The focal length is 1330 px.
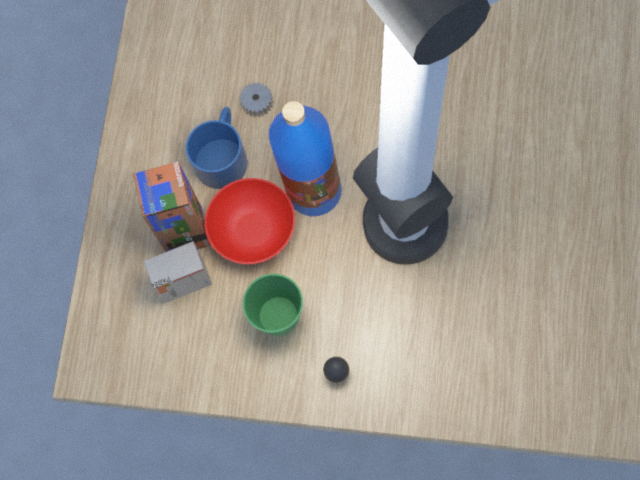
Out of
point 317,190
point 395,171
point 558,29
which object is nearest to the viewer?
point 395,171

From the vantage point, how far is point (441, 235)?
2.04 metres

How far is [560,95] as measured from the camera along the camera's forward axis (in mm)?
2135

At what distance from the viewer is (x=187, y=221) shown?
1.98 metres

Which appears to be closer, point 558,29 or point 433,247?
point 433,247

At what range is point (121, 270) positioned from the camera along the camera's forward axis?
210.8 centimetres

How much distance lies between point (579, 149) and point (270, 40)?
1.769ft

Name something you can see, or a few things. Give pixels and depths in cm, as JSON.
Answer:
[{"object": "cup", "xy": [273, 304], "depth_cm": 206.4}, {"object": "ball", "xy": [336, 369], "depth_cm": 198.6}]

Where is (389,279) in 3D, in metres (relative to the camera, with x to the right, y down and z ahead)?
(0.108, 0.061, 2.064)

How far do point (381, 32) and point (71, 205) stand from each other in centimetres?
112.4

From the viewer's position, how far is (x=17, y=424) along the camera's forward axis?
9.539 feet

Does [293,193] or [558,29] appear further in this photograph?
[558,29]

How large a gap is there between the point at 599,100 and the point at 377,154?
1.451 ft

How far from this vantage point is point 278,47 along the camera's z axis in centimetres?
220.8

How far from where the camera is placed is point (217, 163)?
7.044 feet

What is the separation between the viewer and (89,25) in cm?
320.4

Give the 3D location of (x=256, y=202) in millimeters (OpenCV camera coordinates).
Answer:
(-101, -60, 2114)

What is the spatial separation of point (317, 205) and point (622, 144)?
0.49 metres
